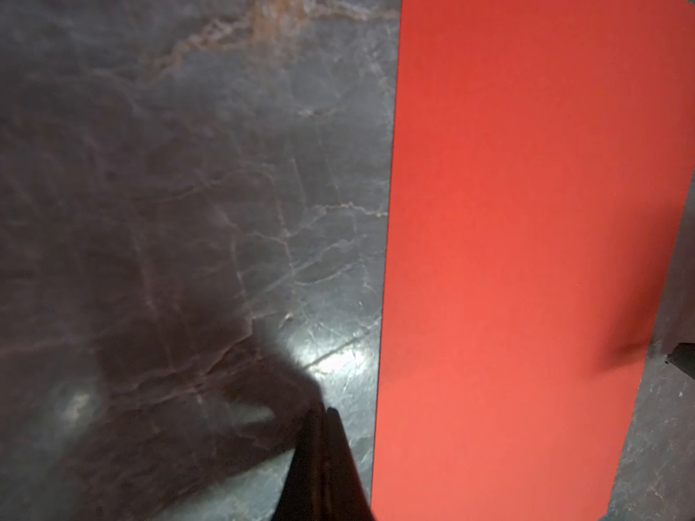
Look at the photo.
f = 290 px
(1) Give me the range from the camera to the spot at (363, 502). Tell me briefly.
Solution: Around 6.2 cm.
(2) Distance from camera: which is greater, the spot at (635, 229) or the paper at pixel (539, 271)? Tell me briefly.
Solution: Farther: the spot at (635, 229)
(3) Now determine: the spot at (278, 262) or the spot at (516, 110), which is farther from the camera? Tell me briefly.
Solution: The spot at (516, 110) is farther.
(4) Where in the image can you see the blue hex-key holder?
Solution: I can't see the blue hex-key holder here.
